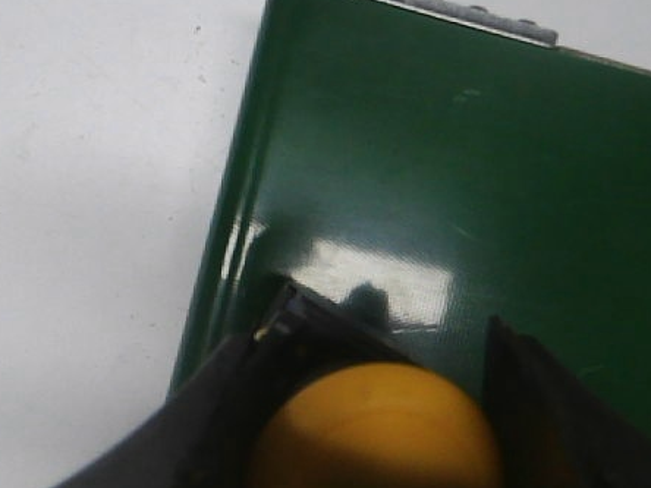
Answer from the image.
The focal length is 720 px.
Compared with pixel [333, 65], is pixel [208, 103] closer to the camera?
No.

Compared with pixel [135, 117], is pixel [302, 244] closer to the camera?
Yes.

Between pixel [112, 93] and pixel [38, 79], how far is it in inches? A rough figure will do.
1 in.

